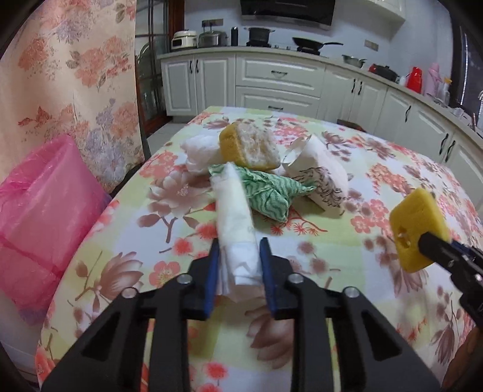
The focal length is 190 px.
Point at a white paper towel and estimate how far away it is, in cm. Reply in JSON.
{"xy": [240, 266], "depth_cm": 9.4}
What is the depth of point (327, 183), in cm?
16.3
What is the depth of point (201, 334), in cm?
10.1
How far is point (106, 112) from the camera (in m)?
0.38
